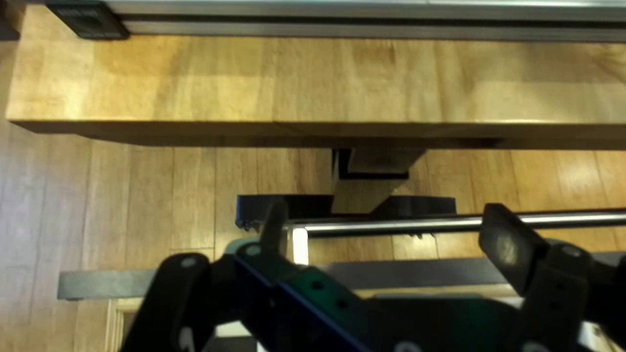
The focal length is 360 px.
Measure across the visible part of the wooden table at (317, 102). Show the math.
Physical size ≈ 9.4 cm
Endpoints: (315, 146), (322, 39)
Apparent size = √((322 − 315)² + (146 − 39)²) = 107 px
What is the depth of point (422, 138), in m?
0.312
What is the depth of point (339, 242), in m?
1.093
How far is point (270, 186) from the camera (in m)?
1.173
